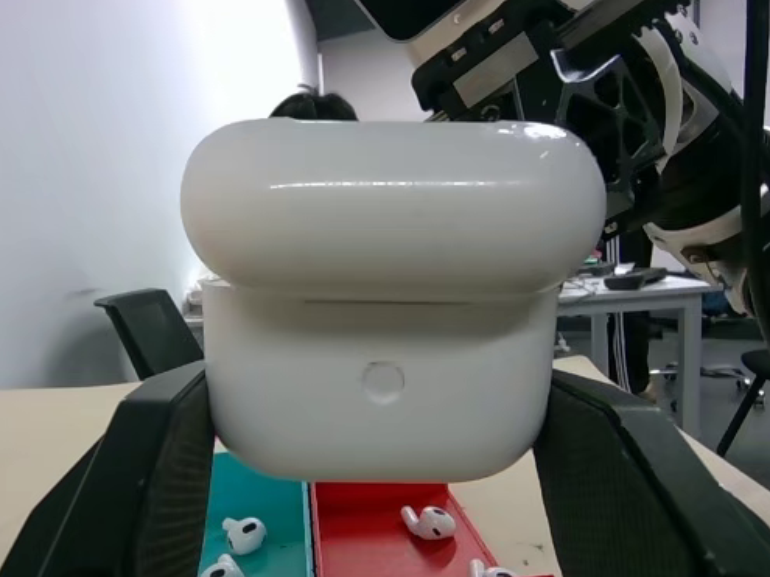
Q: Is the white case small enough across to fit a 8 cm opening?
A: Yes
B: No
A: A
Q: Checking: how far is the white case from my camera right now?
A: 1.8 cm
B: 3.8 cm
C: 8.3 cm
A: C
